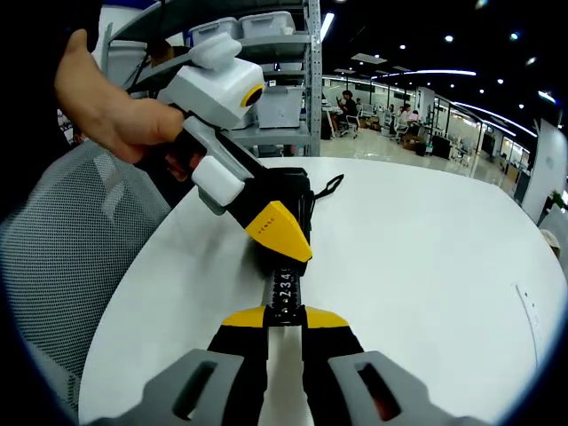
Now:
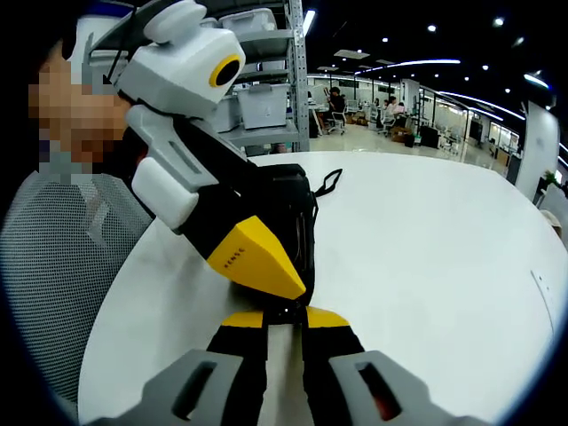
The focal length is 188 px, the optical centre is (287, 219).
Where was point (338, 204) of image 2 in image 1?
[340, 207]
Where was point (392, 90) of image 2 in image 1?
[408, 98]
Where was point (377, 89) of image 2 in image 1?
[393, 95]
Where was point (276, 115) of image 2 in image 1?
[290, 117]
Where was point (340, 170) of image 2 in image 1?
[342, 176]
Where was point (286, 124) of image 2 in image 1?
[299, 126]
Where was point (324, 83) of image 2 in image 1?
[340, 86]
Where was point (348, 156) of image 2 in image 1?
[354, 163]
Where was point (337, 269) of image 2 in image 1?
[327, 260]
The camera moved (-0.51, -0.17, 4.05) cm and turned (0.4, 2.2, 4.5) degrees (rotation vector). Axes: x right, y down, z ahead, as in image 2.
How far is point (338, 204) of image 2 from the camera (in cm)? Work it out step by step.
Match in image 1: (340, 207)
Lens distortion: small
Corrected for the turn = (340, 207) rotated by (-0.4, -2.2, -4.5) degrees = (331, 205)
Disparity in x = 331 - 338 = -7 px, too small to triangulate
Depth by eye: about 23.7 cm
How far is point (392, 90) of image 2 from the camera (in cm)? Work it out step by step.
Match in image 1: (408, 98)
Lens distortion: too large to triangulate
Depth by eye: about 428.4 cm
